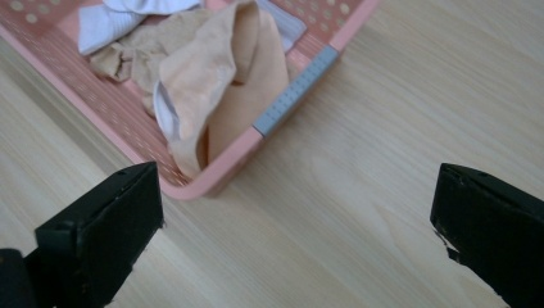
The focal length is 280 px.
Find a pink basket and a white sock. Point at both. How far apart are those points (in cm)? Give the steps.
Pink basket: pixel (39, 22), depth ≈ 28.8 cm
White sock: pixel (107, 23), depth ≈ 28.1 cm
Difference in the image plane ≈ 7.5 cm
Depth difference = 28.8 − 28.1 = 0.7 cm
Straight-line distance = √(difference in the image plane² + depth difference²) = √(7.5² + 0.7²) = 7.5 cm
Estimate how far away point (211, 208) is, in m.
0.244
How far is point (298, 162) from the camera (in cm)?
25.3
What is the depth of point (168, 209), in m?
0.245
